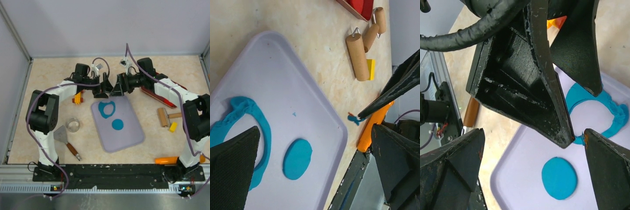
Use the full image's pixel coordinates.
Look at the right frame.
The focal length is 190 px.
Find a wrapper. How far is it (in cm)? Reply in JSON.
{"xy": [559, 178], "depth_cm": 29.5}
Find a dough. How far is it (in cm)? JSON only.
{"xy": [614, 116], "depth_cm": 24.8}
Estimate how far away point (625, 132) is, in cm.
24.6
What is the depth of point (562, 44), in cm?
20.6
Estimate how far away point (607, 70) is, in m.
0.272
